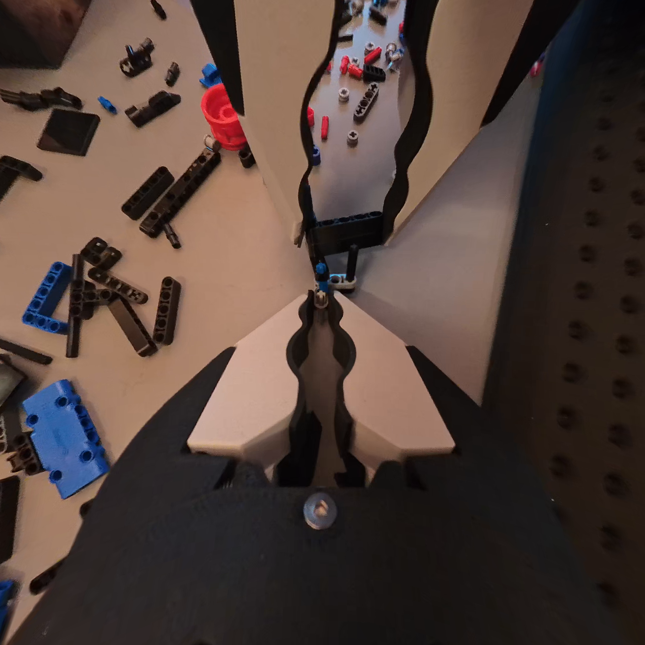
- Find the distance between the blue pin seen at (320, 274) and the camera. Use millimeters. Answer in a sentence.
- The z-distance from the camera to the blue pin seen at (320, 274) is 134mm.
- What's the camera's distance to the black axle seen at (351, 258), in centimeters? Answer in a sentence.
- The distance from the camera to the black axle seen at (351, 258) is 13.8cm.
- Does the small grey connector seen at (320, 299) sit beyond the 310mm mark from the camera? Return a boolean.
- False
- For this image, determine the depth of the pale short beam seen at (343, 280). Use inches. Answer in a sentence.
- From the viewpoint of this photo, the pale short beam seen at (343, 280) is 5.9in away.
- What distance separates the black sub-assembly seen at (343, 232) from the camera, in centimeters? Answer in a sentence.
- From where the picture was taken, the black sub-assembly seen at (343, 232) is about 13.5cm away.
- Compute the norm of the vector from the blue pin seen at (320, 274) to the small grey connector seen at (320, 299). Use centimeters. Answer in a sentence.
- Taking depth into account, the blue pin seen at (320, 274) and the small grey connector seen at (320, 299) are 1.5cm apart.
